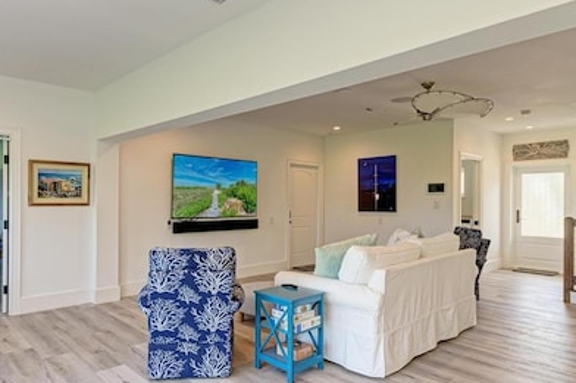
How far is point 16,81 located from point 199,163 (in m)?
2.68

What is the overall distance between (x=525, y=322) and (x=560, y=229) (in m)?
4.10

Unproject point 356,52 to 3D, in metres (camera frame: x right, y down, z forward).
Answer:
(0.37, -0.79, 2.34)

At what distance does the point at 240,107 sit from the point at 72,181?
9.54ft

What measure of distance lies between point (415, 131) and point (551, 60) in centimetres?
321

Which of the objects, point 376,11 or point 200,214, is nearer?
point 376,11

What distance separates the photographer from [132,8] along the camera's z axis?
2.89m

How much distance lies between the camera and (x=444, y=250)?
4219mm

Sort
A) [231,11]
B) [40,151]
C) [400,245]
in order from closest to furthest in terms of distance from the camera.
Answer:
[231,11], [400,245], [40,151]

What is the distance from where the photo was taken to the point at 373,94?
204 inches

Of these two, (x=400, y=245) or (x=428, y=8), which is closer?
(x=428, y=8)

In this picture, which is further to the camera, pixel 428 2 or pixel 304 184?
pixel 304 184

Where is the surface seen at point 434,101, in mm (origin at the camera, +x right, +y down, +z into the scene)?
(1703, -1063, 5026)

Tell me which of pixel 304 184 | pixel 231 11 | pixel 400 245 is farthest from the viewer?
pixel 304 184

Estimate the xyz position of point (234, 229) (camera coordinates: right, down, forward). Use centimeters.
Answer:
(-95, 65, 680)

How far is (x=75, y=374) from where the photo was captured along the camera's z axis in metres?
2.95

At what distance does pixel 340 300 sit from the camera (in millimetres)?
3287

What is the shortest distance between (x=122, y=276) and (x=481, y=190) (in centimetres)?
638

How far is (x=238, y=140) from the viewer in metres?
6.95

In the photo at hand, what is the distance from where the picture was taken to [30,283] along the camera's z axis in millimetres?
4488

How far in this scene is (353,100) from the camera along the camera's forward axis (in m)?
5.49

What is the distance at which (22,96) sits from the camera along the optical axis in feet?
14.7

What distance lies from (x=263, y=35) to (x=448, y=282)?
2.88 m
